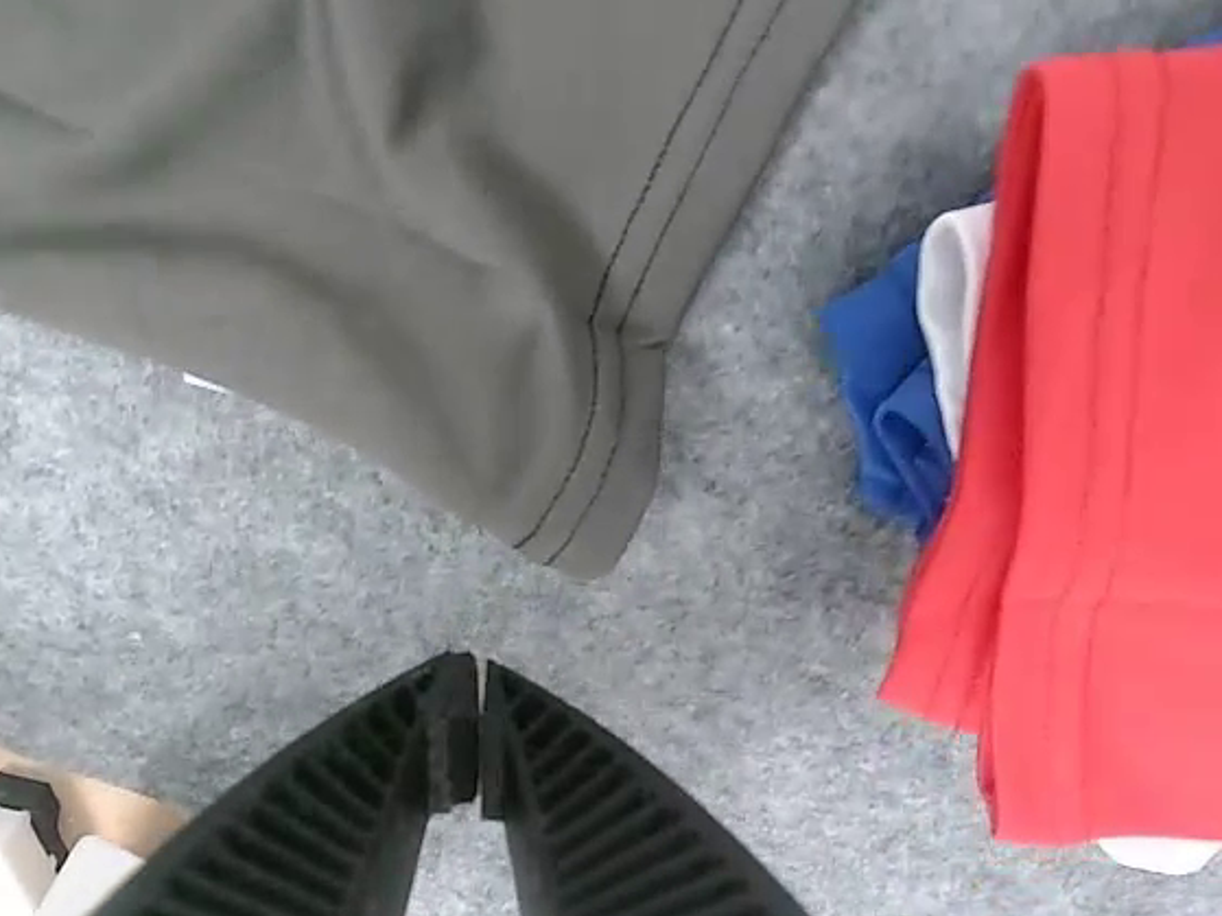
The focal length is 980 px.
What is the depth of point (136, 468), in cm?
22.0
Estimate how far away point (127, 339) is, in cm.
21.0
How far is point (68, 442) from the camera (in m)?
0.22
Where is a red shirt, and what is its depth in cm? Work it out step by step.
Location: (1102, 394)
Opposite edges: (1051, 60), (1051, 844)
Span in pixels = 844 - 60 = 784 px
Physical span ~ 14.8 cm
Depth = focal length * physical span / span in pixels = 980 * 14.8 / 784 = 18.5 cm
